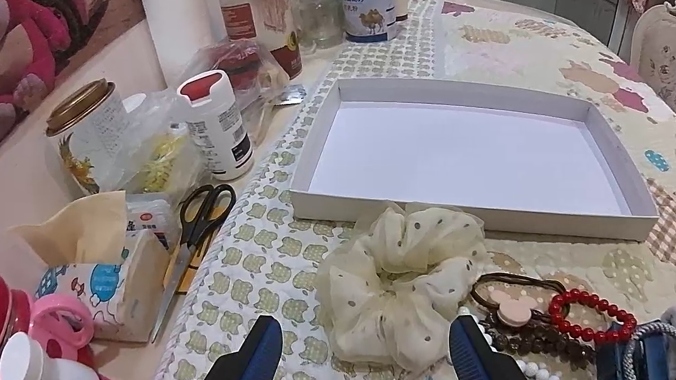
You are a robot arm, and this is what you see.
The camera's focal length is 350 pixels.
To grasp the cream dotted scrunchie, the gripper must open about 0.098 metres.
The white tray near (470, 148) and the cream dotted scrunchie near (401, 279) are 0.185 metres apart.
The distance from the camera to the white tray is 0.345 metres.
